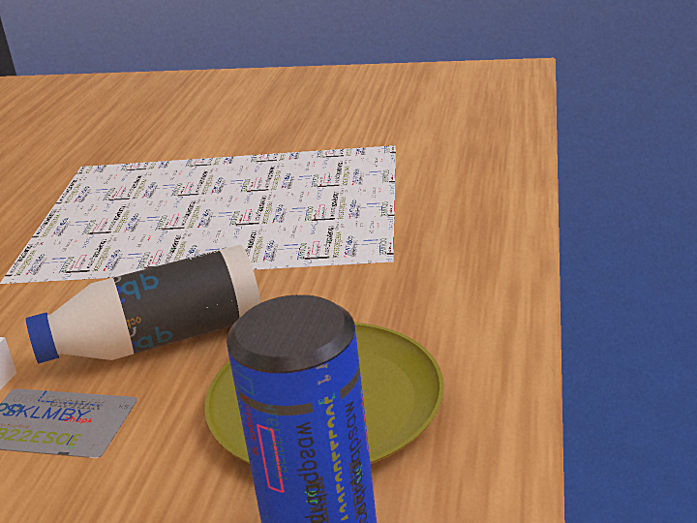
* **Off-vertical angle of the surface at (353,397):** 0°
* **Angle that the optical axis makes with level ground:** 30°
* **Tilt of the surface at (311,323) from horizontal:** 0°
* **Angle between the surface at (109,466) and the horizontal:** 0°
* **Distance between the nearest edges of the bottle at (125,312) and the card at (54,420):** 1.6cm
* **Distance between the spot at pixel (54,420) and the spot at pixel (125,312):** 7.7cm
